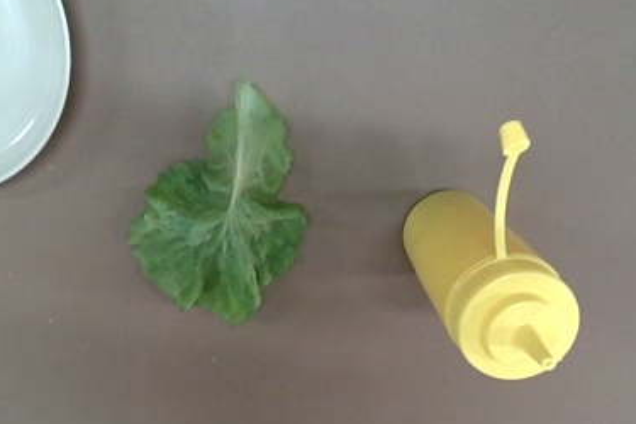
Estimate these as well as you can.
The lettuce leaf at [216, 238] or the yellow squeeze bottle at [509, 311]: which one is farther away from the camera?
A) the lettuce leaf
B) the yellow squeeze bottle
A
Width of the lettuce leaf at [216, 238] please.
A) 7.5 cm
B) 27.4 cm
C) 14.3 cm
C
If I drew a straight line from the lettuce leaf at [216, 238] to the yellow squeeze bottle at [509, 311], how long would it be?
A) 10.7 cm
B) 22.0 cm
B
